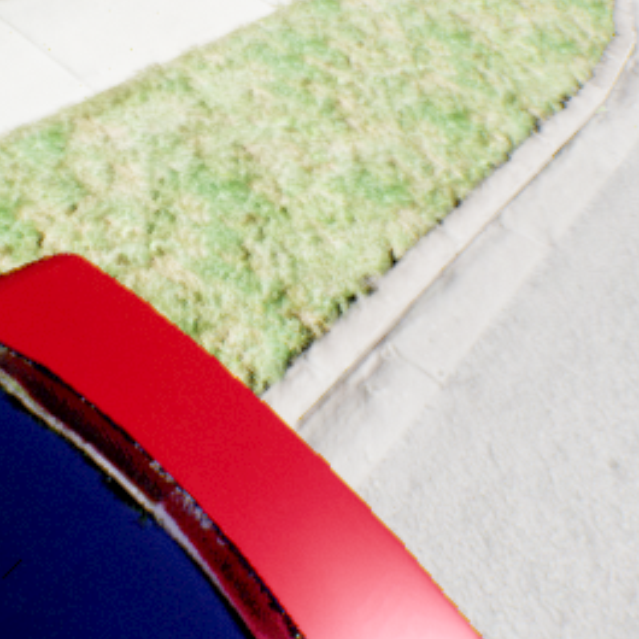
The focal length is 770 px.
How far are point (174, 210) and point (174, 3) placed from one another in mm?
2022

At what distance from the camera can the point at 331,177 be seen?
441 centimetres

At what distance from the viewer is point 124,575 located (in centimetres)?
164

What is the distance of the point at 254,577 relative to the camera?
1879 millimetres

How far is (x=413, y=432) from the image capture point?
12.2 feet

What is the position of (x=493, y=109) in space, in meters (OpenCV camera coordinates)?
(1.17, -1.45, 5.30)

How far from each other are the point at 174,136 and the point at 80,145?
21.7 inches

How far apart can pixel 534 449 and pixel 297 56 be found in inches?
111

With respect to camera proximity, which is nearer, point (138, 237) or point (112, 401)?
point (112, 401)

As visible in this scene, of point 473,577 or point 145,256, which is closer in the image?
point 473,577

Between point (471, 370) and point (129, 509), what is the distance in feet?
8.36

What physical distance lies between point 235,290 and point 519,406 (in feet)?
4.76

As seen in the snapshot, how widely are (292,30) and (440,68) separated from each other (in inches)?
42.8

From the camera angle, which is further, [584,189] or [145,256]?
[584,189]

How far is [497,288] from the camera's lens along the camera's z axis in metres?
4.45

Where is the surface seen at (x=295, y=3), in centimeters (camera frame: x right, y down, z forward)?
(-17, -235, 546)

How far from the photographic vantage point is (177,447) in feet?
6.54

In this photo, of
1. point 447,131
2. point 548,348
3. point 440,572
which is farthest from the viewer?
point 447,131

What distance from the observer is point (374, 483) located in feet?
11.6

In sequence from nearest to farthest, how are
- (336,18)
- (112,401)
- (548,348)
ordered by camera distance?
(112,401) < (548,348) < (336,18)

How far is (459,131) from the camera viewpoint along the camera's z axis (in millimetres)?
5037

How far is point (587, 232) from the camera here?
496 centimetres

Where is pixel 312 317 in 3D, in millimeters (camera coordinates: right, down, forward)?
(-51, -34, 3777)
